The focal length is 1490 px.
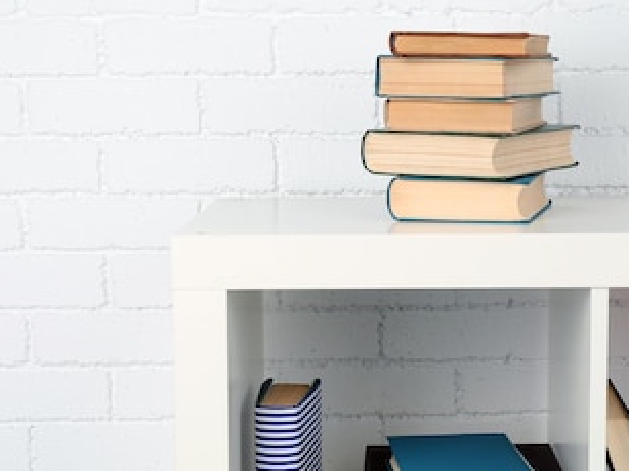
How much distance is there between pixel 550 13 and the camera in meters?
2.05

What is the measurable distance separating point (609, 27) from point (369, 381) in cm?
60

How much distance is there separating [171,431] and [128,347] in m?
0.14

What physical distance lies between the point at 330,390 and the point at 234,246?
60 cm

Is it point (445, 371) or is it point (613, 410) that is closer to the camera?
point (613, 410)

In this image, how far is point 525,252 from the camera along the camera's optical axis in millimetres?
1574

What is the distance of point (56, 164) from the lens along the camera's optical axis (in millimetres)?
2108

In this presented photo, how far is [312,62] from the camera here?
6.80ft

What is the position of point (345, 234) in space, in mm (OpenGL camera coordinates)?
(33, 1, -1595)

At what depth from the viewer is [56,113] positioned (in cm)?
210

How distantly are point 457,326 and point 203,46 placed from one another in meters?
0.53

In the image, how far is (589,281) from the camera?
158cm

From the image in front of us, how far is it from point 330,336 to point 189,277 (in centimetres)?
56

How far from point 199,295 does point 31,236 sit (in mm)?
595

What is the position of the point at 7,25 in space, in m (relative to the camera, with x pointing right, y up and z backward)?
(-0.42, 0.29, -2.09)

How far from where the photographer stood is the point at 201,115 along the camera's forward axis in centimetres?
209

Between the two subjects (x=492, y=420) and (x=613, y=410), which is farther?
(x=492, y=420)

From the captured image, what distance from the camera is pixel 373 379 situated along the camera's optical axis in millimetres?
2131

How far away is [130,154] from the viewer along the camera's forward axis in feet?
6.89

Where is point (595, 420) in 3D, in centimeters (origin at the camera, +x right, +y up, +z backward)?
(30, -20, -160)
